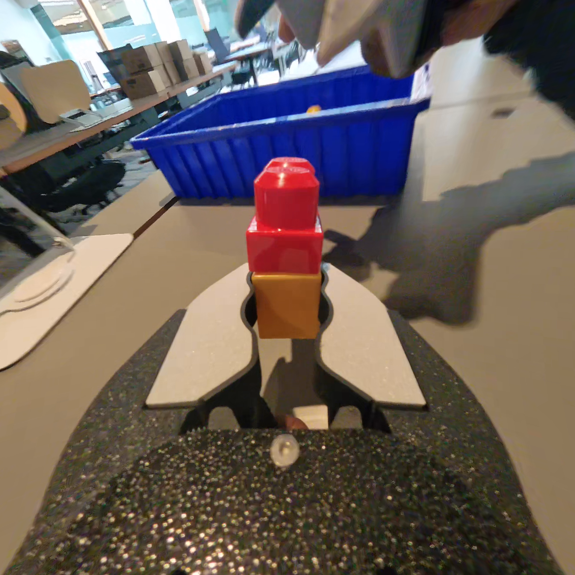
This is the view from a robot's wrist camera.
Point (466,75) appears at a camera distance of 58.0 centimetres.
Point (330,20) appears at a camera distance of 9.4 centimetres.
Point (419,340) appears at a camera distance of 7.9 centimetres.
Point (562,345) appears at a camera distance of 15.6 centimetres.
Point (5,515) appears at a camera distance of 15.8 centimetres.
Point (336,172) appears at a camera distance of 31.1 centimetres.
